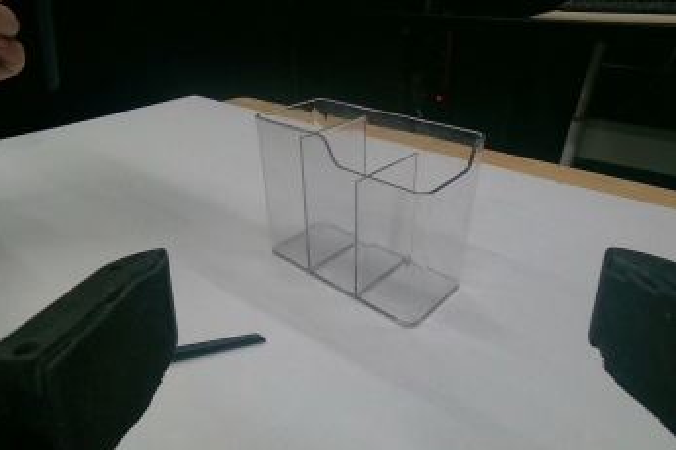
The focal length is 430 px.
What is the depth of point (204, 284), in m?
0.284
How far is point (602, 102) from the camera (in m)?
1.618
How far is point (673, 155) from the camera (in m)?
1.439
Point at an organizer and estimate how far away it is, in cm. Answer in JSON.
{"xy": [398, 257], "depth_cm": 22.7}
